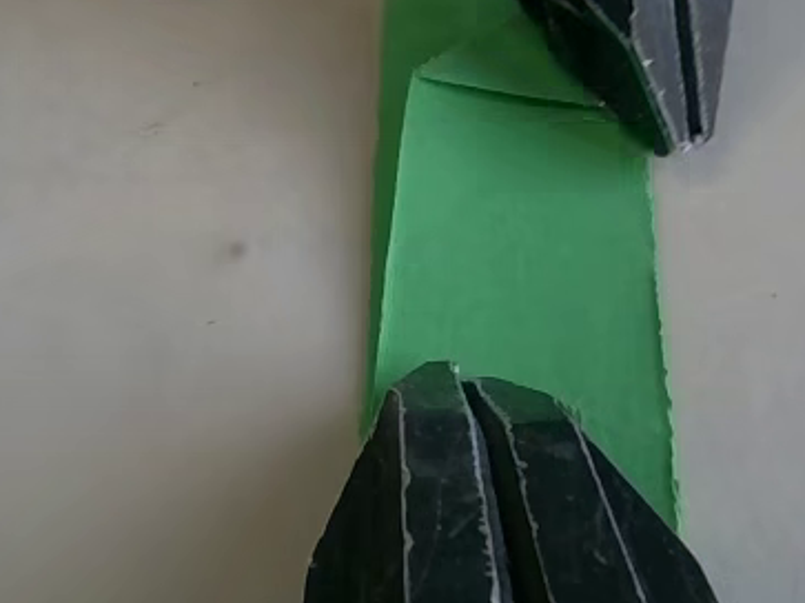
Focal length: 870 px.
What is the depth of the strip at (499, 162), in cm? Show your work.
Real size ≈ 3.8 cm
Opposite edges: (376, 158), (651, 168)
Apparent size = √((651 - 376)² + (168 - 158)²) = 275 px
Depth = focal length × real size / apparent size = 870 × 3.8 / 275 = 12.0 cm
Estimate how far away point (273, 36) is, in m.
0.133
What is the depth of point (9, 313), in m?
0.114
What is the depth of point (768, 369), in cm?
10.3
